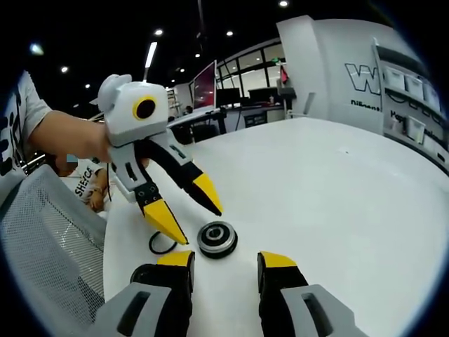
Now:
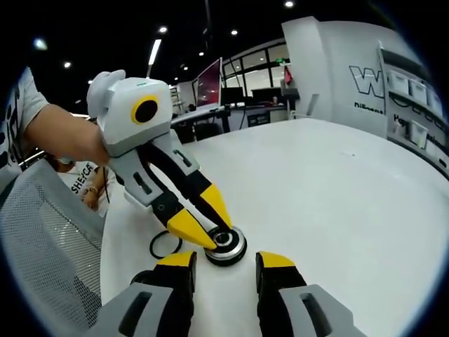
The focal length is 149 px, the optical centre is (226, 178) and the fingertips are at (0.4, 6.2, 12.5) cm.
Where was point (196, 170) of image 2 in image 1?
[189, 162]
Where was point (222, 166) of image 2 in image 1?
[218, 166]
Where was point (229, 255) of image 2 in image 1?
[220, 248]
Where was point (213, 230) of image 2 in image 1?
[206, 226]
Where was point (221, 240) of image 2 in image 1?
[213, 234]
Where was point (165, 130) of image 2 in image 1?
[162, 129]
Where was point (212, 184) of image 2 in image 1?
[204, 174]
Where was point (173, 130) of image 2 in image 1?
[170, 130]
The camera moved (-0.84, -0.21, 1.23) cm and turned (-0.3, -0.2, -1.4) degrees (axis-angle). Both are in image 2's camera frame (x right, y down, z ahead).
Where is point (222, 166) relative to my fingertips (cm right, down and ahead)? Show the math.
In image 1: (218, 166)
Lens distortion: small
With the camera's turn undone = (218, 166) rotated by (0.3, 0.2, 1.4) degrees = (219, 165)
Shift in x = 219 - 222 = -3 px, too small to triangulate
Depth ≈ 32.6 cm
Right of the camera ≈ -0.9 cm
Down from the camera ≈ -2.8 cm
From the fingertips = (right, down, depth) - fingertips = (-0.9, -2.8, 32.6) - (0.4, 6.2, 12.5) = (-1.3, -9.0, 20.1) cm
If I closed now, would that point be between the fingertips? no
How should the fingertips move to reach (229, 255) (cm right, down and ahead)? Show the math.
In image 1: (220, 248)
Lens distortion: small
With the camera's turn undone = (220, 248) rotated by (0.3, 0.2, 1.4) degrees = (219, 247)
Shift in x = 219 - 229 = -10 px
Pixels from centre = 219 - 226 = -7 px
Depth = (focal length · move right - pixels from centre · move ahead) / shift = (149 · (-0.84) - (-7) · 1.23) / (-10) = (-125.16 - (-8.61)) / (-10) = -116.55 / (-10) = 11.7 cm
Right of the camera ≈ 0.3 cm
Down from the camera ≈ 6.7 cm
From the fingertips = (right, down, depth) - fingertips = (0.3, 6.7, 11.7) - (0.4, 6.2, 12.5) = (-0.1, 0.5, -0.8) cm
If I closed now, would that point be between the fingertips? yes
